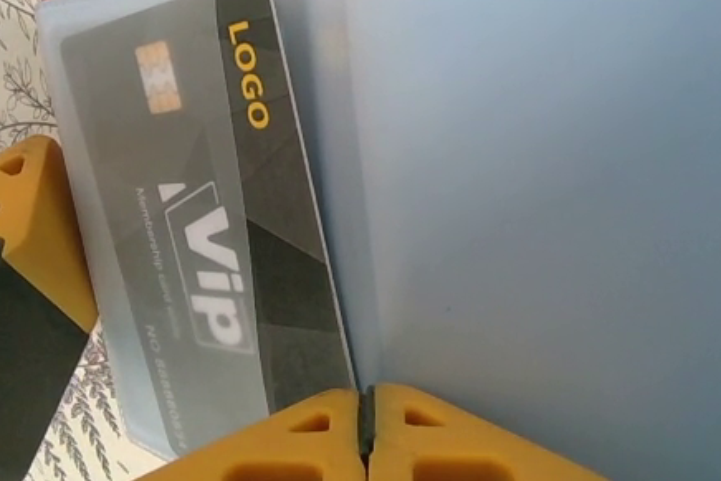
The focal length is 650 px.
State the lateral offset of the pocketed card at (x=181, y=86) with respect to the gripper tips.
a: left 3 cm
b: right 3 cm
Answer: a
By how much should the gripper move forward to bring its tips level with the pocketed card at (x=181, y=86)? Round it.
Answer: 3 cm
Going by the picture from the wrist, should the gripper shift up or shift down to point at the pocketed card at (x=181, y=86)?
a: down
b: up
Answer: b
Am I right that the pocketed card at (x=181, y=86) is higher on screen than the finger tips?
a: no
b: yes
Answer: b
